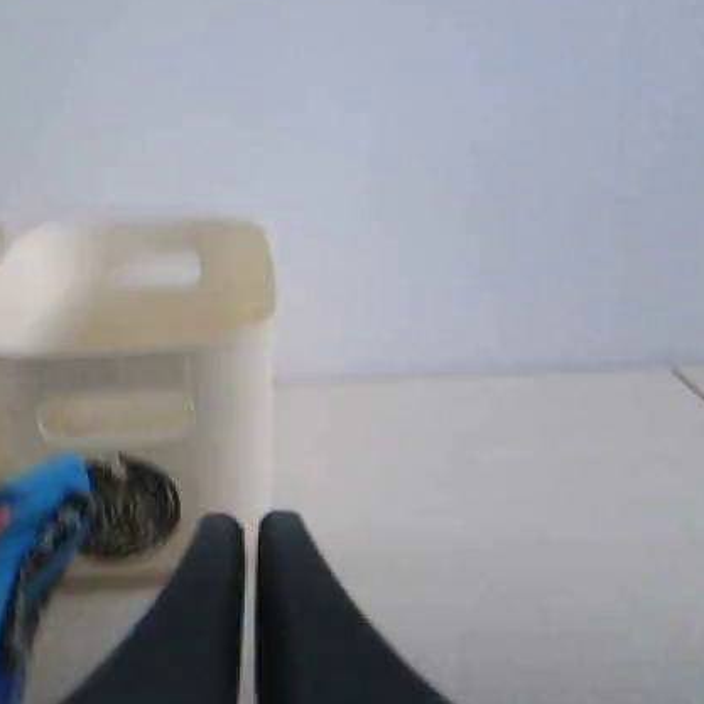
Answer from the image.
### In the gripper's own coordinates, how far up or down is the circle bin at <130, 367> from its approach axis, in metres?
down 0.084 metres

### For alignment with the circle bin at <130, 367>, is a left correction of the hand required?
yes

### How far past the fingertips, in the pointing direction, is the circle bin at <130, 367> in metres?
~0.290 metres

